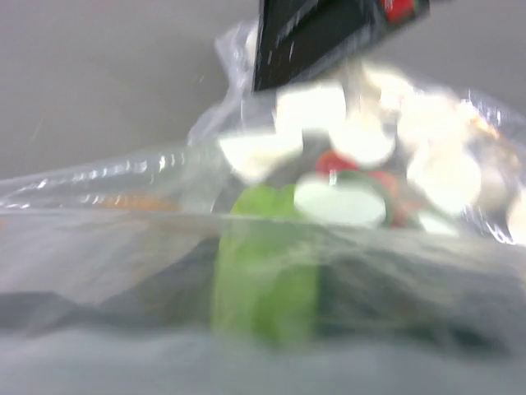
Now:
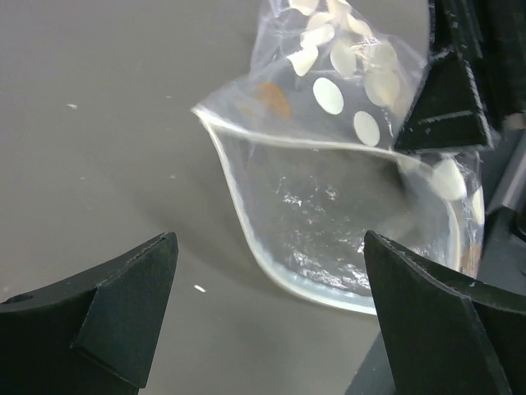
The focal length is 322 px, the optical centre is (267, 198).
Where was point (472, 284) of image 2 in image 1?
on the gripper
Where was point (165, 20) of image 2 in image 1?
[81, 66]
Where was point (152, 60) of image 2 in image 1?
[58, 120]
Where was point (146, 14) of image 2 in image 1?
[58, 62]
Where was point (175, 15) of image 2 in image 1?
[95, 56]
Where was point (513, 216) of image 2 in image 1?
out of view
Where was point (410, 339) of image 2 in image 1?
on the gripper
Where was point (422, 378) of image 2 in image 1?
on the gripper
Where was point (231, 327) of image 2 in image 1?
out of view
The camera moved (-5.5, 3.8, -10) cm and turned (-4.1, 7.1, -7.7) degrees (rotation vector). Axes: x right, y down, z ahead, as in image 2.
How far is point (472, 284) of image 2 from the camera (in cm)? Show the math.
Match in image 1: it moves with the camera, so can't triangulate
Estimated depth: about 8.5 cm
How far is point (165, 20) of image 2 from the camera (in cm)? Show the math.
Match in image 1: (81, 66)
Lens distortion: small
Corrected for the turn = (81, 66) rotated by (4.1, -7.1, 7.7) degrees = (39, -4)
Shift in x = 39 - 165 = -126 px
Pixels from centre = 39 - 267 = -228 px
Depth = (focal length * move right - pixels from centre * move ahead) / shift = (322 * (-5.5) - (-228) * (-10)) / (-126) = (-1771 - 2280) / (-126) = -4051 / (-126) = 32.2 cm
